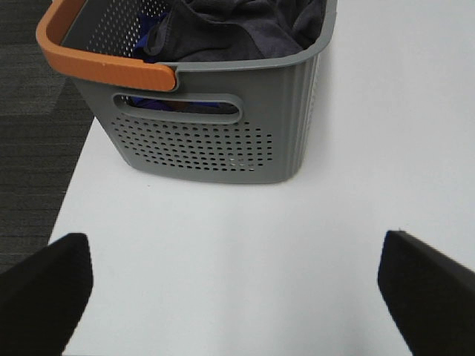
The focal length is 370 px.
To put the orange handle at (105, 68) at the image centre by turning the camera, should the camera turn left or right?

Left.

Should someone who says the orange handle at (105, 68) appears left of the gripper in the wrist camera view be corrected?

No.

